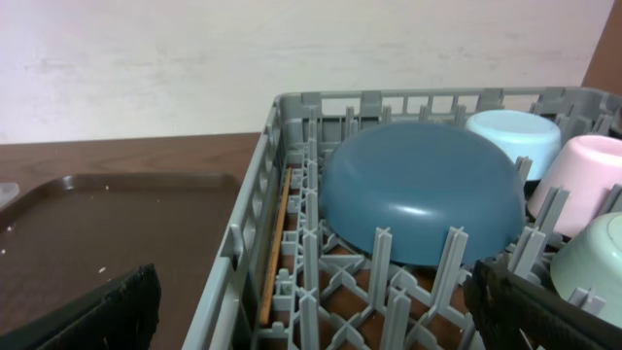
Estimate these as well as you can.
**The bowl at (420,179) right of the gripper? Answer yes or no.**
yes

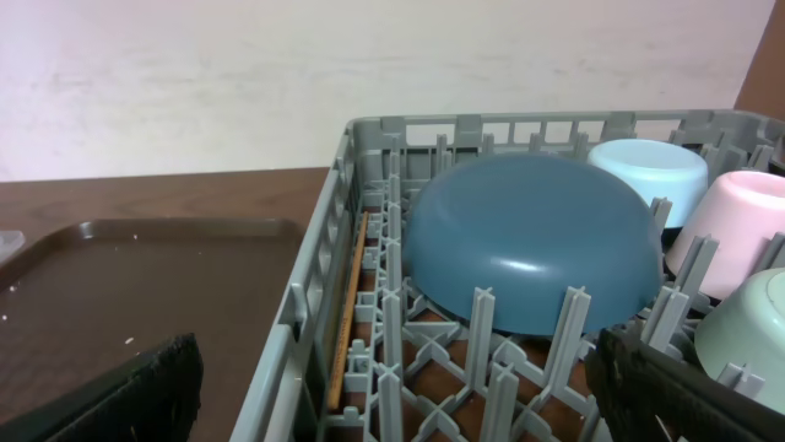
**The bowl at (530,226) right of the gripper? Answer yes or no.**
yes

